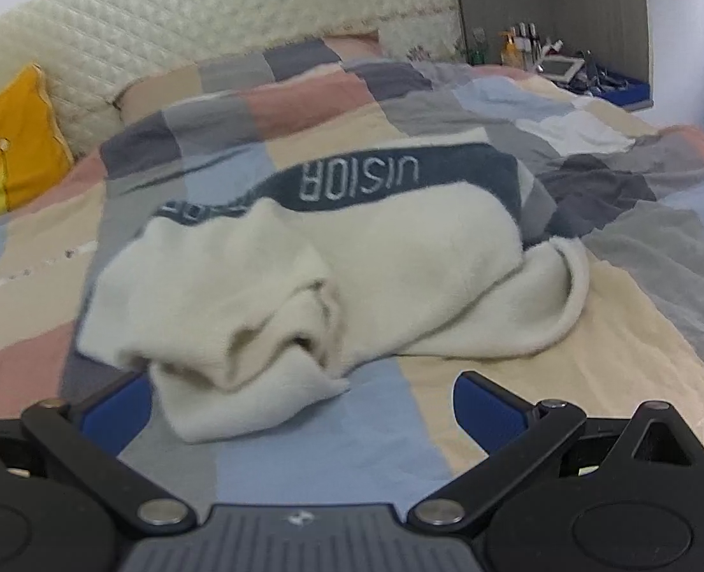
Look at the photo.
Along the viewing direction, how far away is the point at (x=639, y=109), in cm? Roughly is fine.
The camera is 112 centimetres from the point at (x=639, y=109).
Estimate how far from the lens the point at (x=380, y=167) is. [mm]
The camera is 468 millimetres from the point at (x=380, y=167).
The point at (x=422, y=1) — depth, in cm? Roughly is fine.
119 centimetres.
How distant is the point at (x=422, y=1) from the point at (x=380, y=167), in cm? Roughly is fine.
Around 103 centimetres, point to point.
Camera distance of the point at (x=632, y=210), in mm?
Around 463 millimetres.
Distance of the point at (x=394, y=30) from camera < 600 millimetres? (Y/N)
N
